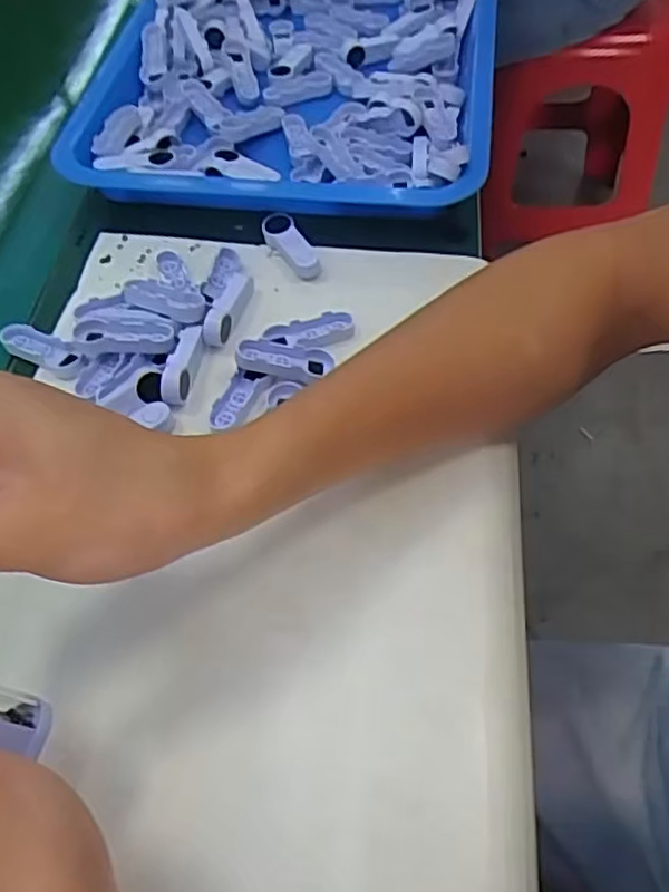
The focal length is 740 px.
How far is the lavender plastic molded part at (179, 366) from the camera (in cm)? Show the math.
Endpoints: (200, 325), (170, 406)
Real size ≈ 4.4 cm
Apparent size = √((200 - 170)² + (406 - 325)²) = 86 px
Distance = focal length · real size / apparent size = 740 · 4.4 / 86 = 37.9 cm
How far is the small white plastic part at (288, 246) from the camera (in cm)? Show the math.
Endpoints: (268, 215), (315, 279)
Real size ≈ 4.6 cm
Apparent size = √((315 - 268)² + (279 - 215)²) = 79 px
Distance = focal length · real size / apparent size = 740 · 4.6 / 79 = 43.1 cm
